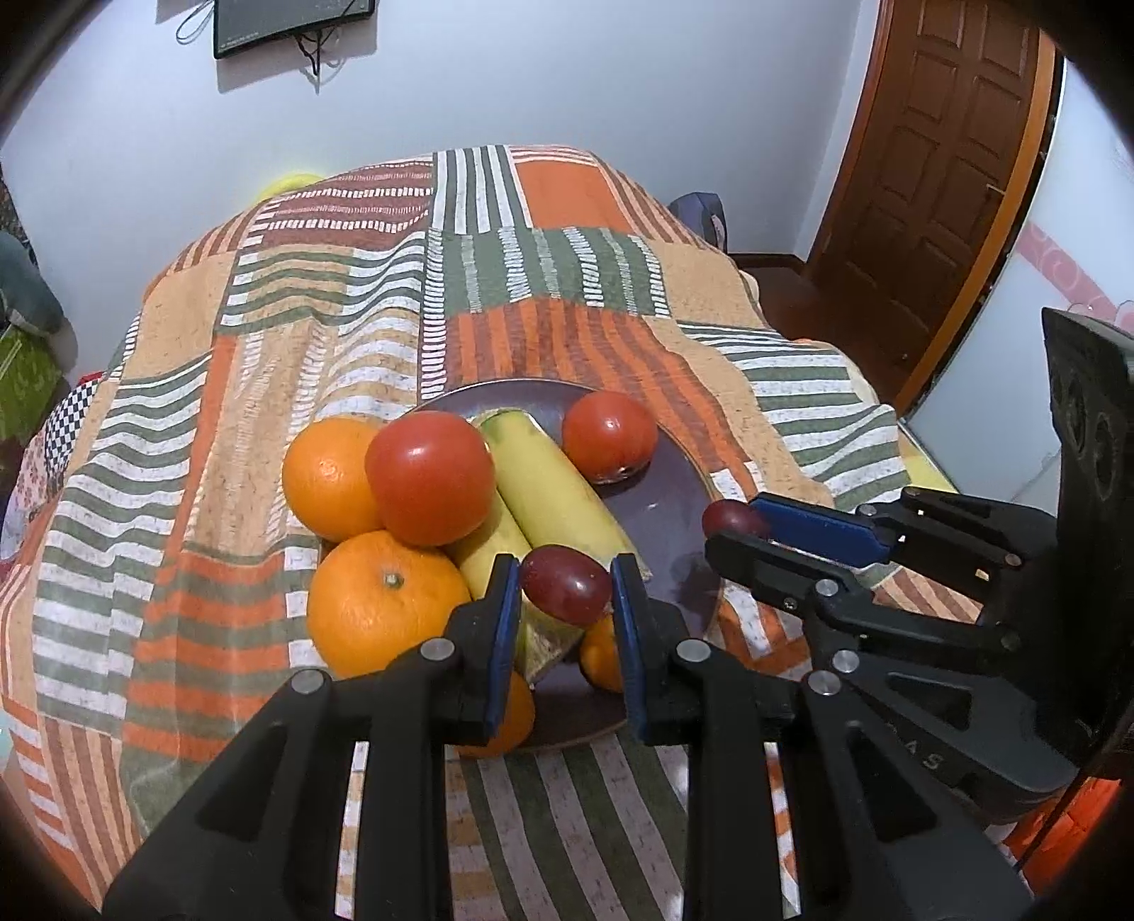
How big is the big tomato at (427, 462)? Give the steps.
True size ~ 4.9 cm
Endpoints: (410, 412), (454, 540)
Apparent size = sqrt((454 - 410)**2 + (540 - 412)**2) = 135 px
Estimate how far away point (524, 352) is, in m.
0.29
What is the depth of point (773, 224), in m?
1.65
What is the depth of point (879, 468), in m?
0.26
